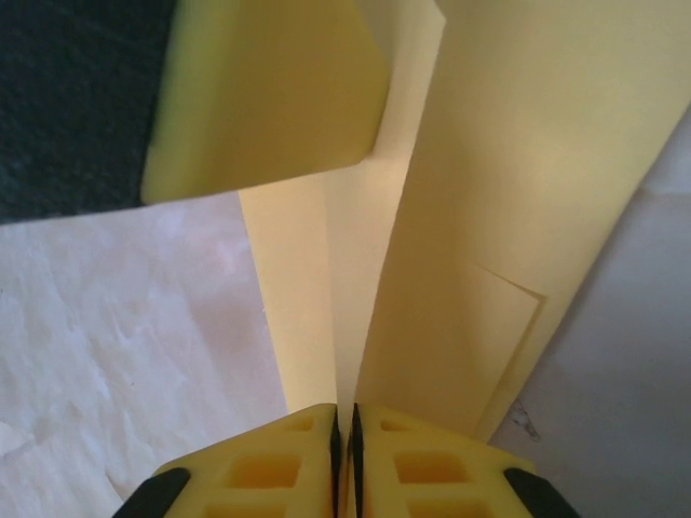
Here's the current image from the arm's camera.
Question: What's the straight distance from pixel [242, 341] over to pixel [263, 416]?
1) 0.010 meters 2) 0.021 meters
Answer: 2) 0.021 meters

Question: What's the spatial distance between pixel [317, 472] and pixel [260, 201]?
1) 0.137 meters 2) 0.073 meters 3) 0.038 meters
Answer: 2) 0.073 meters

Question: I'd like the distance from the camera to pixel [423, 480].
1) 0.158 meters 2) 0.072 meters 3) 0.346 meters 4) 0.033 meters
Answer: 2) 0.072 meters

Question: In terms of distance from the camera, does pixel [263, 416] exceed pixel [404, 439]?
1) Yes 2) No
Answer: 1) Yes

